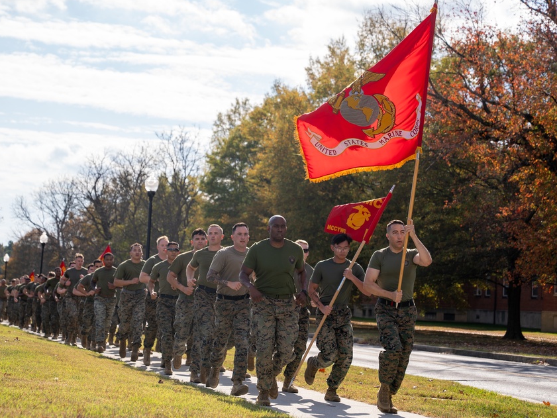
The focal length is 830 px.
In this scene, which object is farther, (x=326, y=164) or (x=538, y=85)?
(x=538, y=85)

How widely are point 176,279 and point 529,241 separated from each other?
1652 centimetres

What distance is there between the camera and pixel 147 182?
2500 cm

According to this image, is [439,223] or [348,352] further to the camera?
[439,223]

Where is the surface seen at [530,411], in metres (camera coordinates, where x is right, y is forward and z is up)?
(3.28, 10.83, -2.64)

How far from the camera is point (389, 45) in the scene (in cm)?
4279

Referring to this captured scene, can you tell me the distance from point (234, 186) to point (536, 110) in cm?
4050

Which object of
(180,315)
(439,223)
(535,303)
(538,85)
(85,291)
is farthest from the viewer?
(535,303)

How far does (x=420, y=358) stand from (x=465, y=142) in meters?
9.49

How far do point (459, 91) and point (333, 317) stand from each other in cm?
2040

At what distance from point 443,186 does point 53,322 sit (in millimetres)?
19330

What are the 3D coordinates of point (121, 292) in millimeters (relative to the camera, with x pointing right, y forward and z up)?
(-3335, 17692, -1773)

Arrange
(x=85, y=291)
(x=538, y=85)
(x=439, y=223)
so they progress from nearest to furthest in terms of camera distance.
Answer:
(x=85, y=291) → (x=538, y=85) → (x=439, y=223)

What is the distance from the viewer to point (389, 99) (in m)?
11.7

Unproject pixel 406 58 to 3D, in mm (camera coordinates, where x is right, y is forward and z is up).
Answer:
(1806, 11698, 2113)

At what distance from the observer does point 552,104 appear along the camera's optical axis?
2735 centimetres

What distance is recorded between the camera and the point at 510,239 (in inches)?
1246

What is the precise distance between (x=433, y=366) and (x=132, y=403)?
13.2 m

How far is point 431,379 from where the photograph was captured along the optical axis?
51.9 ft

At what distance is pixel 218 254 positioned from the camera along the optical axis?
11783 millimetres

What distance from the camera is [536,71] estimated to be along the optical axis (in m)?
26.8

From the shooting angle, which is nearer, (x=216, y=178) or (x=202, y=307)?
(x=202, y=307)

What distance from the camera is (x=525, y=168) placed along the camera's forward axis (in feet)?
87.9
